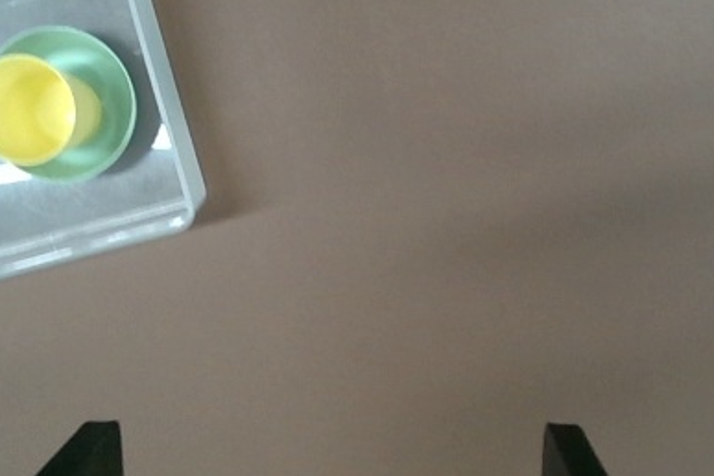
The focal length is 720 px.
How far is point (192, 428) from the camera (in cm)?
62.3
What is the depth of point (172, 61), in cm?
59.6
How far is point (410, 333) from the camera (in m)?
0.622
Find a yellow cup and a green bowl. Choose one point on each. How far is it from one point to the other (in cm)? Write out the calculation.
Yellow cup: pixel (30, 109), depth ≈ 52.7 cm
Green bowl: pixel (71, 50), depth ≈ 55.5 cm
Gap in the image plane ≈ 5.3 cm
Depth gap = 55.5 - 52.7 = 2.8 cm
Straight-line distance = √(gap in the image plane² + depth gap²) = √(5.3² + 2.8²) = 6.0 cm
